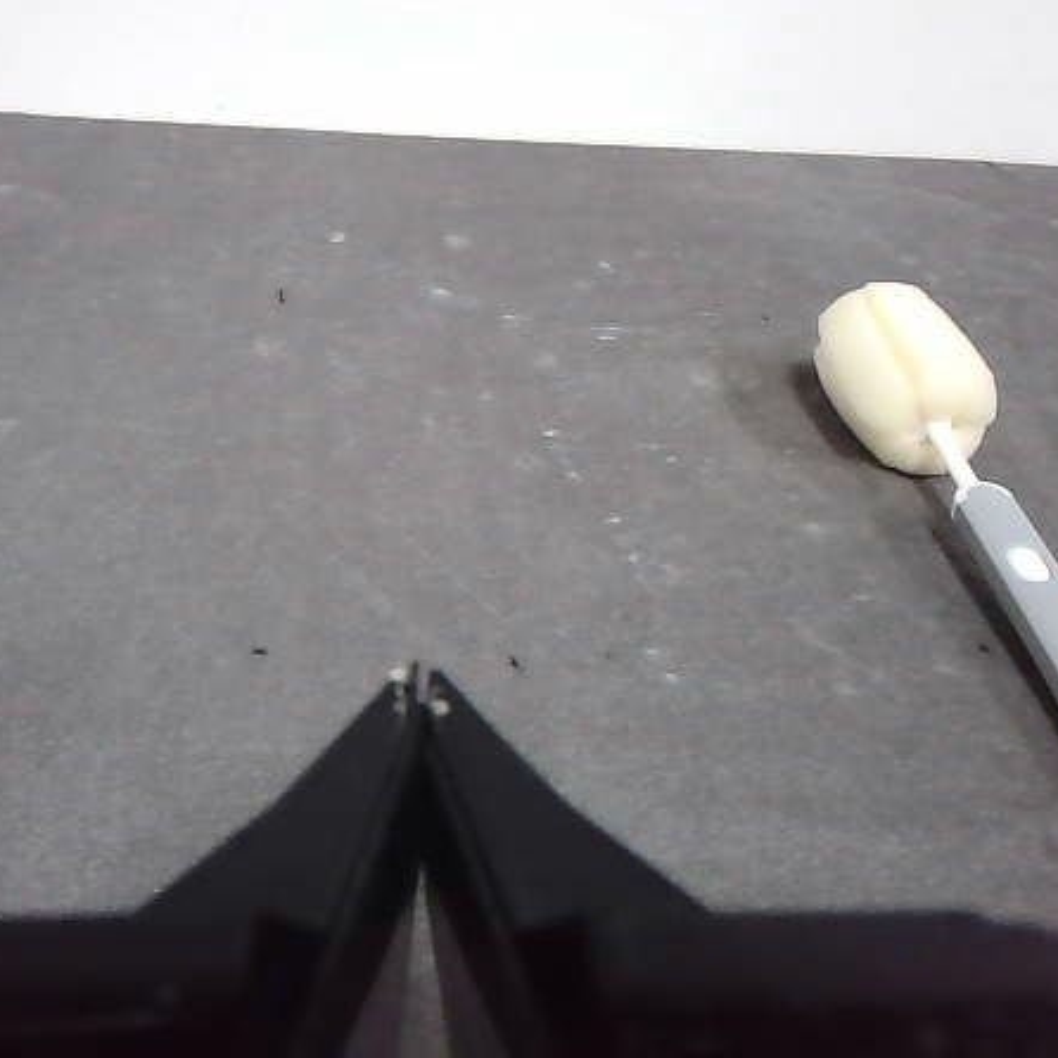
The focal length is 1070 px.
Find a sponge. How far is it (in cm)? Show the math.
Position in the image: (900, 368)
Edges: (840, 299), (970, 457)
Apparent size = √((970 − 840)² + (457 − 299)²) = 205 px
Real size ≈ 8.0 cm
Depth = focal length × real size / apparent size = 1070 × 8.0 / 205 = 41.8 cm
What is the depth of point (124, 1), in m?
0.677
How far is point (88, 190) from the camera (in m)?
0.601
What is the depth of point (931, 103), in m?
0.749
